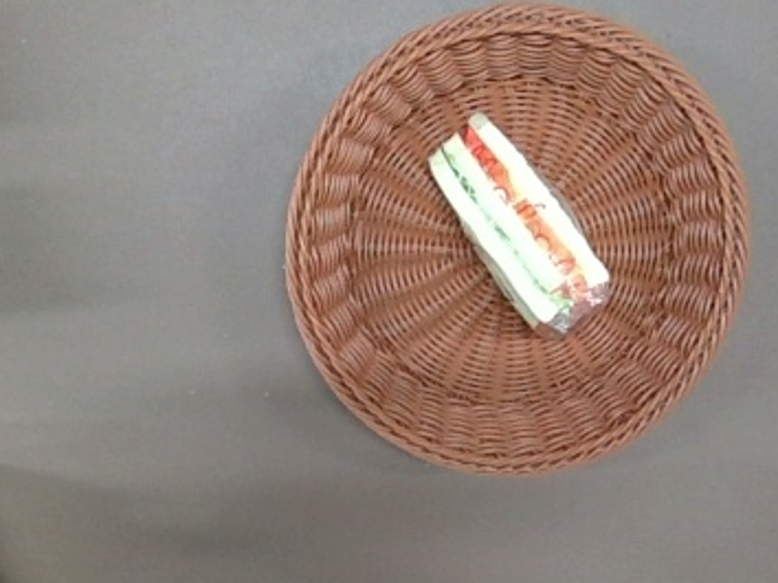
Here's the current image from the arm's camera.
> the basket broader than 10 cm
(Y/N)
Y
